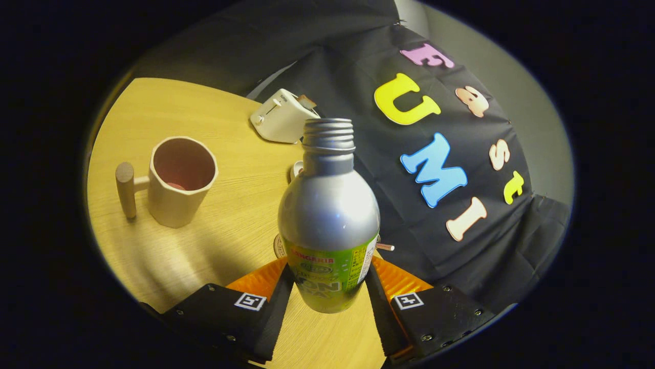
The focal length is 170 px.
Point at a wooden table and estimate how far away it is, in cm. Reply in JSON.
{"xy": [204, 118], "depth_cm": 35.4}
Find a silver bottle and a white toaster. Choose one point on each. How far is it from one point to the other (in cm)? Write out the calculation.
Silver bottle: at (328, 215), depth ≈ 8.0 cm
White toaster: at (282, 115), depth ≈ 45.8 cm
Gap in the image plane ≈ 32.3 cm
Depth gap = 45.8 - 8.0 = 37.8 cm
Distance = sqrt(gap in the image plane^2 + depth gap^2) = sqrt(32.3^2 + 37.8^2) = 49.7 cm
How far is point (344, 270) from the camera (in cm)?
9.2
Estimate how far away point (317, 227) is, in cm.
8.0
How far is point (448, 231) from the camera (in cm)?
70.2
